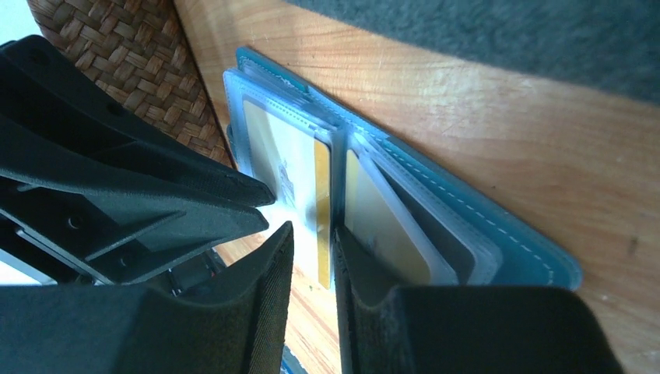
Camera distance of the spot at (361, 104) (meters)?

Depth: 0.109 meters.

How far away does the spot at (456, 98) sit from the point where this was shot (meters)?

Around 0.080 meters.

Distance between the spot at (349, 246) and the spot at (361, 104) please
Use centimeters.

I'd say 4.7 centimeters.

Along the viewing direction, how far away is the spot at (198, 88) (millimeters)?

239 millimeters, roughly.

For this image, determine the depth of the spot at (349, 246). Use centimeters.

Around 11.1 centimeters.

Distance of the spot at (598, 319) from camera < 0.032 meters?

No.

